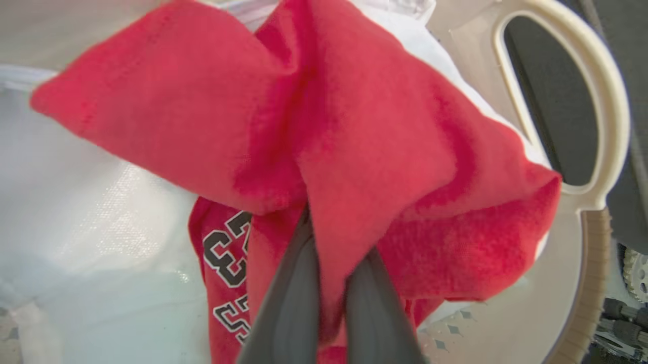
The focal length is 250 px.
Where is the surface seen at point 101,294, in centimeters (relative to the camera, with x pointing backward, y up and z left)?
(-12.6, -6.5, 12.0)

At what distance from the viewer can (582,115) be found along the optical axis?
0.23 metres

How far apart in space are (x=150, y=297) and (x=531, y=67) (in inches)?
15.50

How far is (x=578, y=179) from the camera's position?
27.1 centimetres

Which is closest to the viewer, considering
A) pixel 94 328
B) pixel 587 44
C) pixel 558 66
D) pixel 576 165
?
pixel 587 44

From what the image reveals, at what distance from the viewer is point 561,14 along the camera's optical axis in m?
0.10

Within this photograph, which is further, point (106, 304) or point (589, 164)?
point (589, 164)

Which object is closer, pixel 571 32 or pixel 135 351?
pixel 571 32

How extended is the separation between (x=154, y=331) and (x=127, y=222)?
0.204 feet

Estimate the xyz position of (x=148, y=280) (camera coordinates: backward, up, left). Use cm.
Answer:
(-13.7, -6.1, 10.1)

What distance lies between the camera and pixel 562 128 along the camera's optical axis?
0.857 ft

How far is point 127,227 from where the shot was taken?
5.23 inches

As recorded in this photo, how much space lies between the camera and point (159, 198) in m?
0.14

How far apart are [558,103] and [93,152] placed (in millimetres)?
390

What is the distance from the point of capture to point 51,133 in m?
0.10

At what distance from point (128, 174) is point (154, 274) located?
0.195ft

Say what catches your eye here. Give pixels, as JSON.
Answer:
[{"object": "red clothing", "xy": [355, 117]}]

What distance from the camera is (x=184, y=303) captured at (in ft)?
0.46
